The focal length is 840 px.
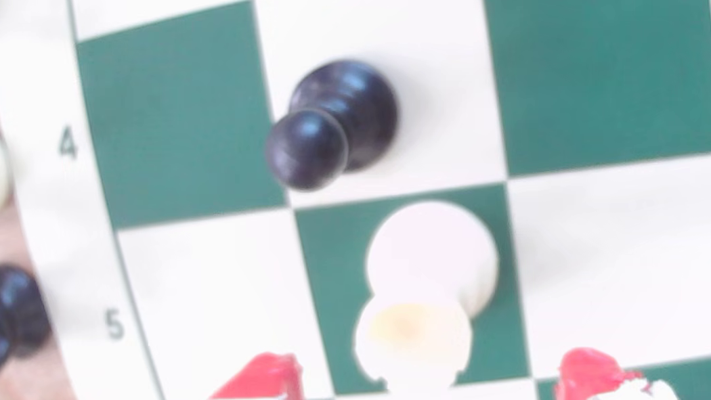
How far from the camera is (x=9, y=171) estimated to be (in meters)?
0.155

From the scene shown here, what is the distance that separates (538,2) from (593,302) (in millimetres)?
52

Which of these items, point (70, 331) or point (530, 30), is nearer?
point (530, 30)

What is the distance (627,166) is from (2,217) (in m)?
0.124

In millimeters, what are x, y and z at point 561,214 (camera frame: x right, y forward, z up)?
(34, 137, -2)

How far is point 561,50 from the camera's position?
12.9 centimetres

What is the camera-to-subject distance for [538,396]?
0.146 meters

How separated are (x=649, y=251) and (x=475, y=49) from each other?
0.148 ft

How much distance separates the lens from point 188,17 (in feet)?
0.457

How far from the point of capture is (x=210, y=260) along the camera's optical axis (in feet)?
0.495

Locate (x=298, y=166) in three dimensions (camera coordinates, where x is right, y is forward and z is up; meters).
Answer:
(-0.008, 0.111, 0.005)

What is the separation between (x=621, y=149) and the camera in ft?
0.432

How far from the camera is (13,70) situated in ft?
0.488

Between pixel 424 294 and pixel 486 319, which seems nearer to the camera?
pixel 424 294

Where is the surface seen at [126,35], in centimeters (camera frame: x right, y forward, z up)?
(-4.2, 14.2, 2.9)

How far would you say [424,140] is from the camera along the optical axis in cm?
13.8

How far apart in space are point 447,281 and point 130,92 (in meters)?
0.067

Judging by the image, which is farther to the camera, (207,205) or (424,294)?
(207,205)

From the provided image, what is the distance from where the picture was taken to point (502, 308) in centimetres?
14.3

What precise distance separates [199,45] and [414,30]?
0.038 m

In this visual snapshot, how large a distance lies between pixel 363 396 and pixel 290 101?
0.056 metres
